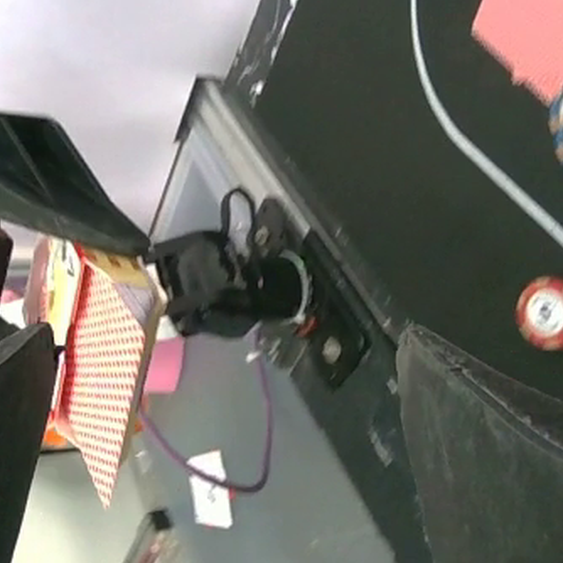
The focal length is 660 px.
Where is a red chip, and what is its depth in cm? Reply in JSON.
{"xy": [553, 310], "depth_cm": 38.6}
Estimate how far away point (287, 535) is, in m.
0.656
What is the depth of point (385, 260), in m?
0.529
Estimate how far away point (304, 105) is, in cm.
62.4
